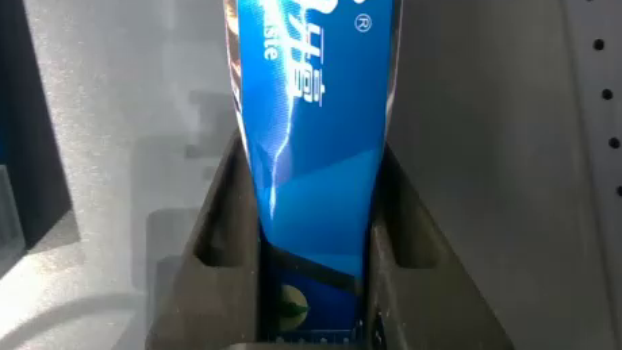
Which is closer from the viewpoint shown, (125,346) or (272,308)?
(272,308)

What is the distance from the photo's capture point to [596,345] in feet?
0.83

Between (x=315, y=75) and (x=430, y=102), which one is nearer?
(x=315, y=75)

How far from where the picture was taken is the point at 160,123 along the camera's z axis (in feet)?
0.52

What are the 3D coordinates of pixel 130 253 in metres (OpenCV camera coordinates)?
(-0.064, 0.028, 0.155)

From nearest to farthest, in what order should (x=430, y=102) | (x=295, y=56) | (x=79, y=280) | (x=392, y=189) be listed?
(x=295, y=56) < (x=392, y=189) < (x=79, y=280) < (x=430, y=102)

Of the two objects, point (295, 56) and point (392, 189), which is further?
point (392, 189)

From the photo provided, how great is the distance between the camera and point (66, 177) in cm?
14.8

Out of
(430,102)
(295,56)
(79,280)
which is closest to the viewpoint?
(295,56)

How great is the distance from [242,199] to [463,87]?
0.511ft

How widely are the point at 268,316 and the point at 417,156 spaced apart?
0.13 metres

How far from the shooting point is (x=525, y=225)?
0.750 feet

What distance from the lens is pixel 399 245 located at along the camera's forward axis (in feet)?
0.30

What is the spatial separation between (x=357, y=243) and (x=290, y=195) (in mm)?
16

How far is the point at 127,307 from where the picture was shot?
0.511 ft

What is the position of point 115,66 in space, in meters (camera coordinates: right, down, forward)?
(-0.070, -0.039, 0.152)

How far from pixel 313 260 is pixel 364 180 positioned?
0.060 ft

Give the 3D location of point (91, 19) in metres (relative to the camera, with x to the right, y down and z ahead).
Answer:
(-0.078, -0.055, 0.149)

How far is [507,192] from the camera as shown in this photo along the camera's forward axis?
223mm

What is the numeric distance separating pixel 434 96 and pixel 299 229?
0.15 metres

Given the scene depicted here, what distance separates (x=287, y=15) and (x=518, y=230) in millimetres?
195

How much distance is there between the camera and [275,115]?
7.6 centimetres

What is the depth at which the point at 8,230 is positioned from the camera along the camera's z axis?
0.13m
